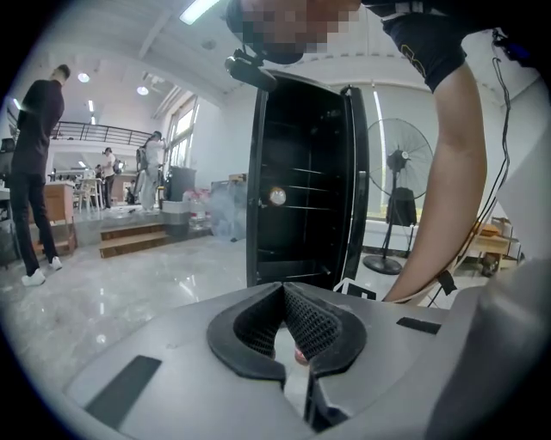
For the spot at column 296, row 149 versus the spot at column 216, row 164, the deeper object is the spot at column 216, row 164.
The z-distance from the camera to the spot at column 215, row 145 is 246 cm.
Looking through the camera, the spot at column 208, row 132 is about 253 cm away.
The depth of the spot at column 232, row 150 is 227 cm.
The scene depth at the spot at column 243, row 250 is 145 cm.
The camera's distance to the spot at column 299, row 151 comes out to 73 cm.
